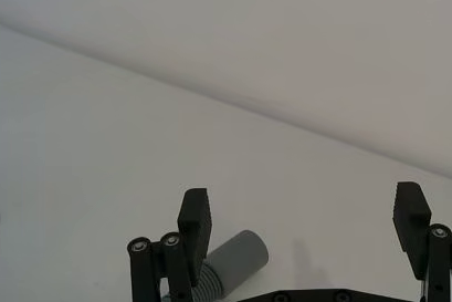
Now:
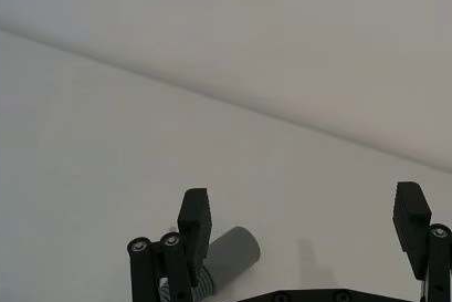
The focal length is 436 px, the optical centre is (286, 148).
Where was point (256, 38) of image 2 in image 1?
[264, 42]
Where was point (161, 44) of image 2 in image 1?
[169, 47]
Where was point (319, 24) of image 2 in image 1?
[326, 31]
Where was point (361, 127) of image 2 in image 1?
[365, 132]
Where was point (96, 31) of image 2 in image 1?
[104, 33]
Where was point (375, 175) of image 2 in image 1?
[378, 179]
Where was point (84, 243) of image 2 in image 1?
[93, 242]
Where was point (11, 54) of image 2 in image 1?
[20, 54]
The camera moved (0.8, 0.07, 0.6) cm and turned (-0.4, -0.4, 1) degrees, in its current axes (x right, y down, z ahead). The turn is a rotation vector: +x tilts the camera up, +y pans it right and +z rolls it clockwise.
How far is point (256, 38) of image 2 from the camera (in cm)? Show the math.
Match in image 1: (264, 42)
Lens distortion: small
Without the rotation = (264, 42) rotated by (0.4, 0.4, -1) degrees = (265, 39)
Parallax in x = 265 - 256 = 9 px, too small to triangulate
Depth by eye: about 41.6 cm
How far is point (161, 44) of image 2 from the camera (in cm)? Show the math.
Match in image 1: (169, 47)
Lens distortion: small
Without the rotation = (169, 47) rotated by (0.4, 0.4, -1) degrees = (170, 46)
Parallax in x = 170 - 161 = 9 px, too small to triangulate
Depth by eye: about 45.3 cm
